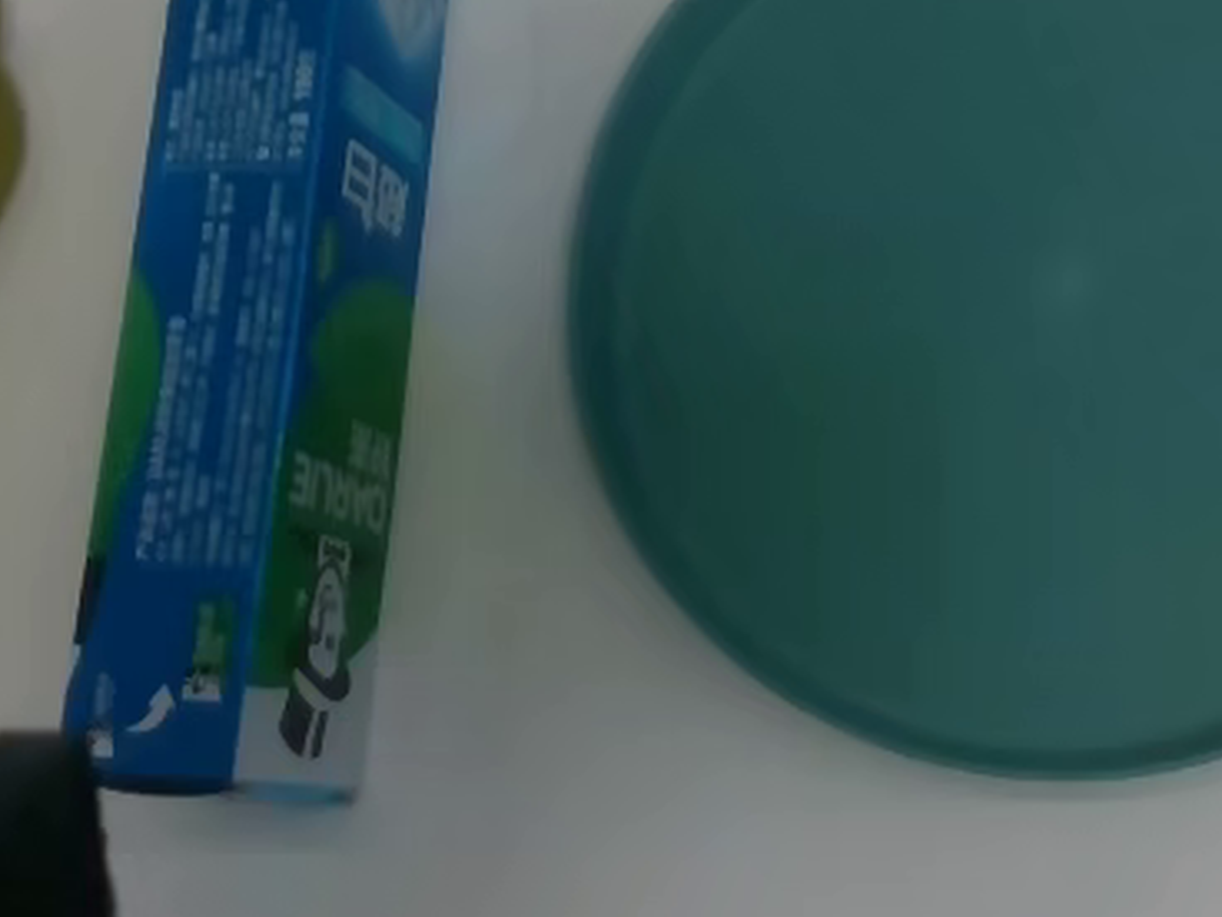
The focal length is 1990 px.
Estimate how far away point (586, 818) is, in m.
0.454
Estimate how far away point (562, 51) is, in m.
0.503
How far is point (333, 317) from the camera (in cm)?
45.5
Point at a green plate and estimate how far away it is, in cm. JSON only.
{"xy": [1080, 317], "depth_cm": 45.2}
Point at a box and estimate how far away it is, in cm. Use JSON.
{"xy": [230, 589], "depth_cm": 42.7}
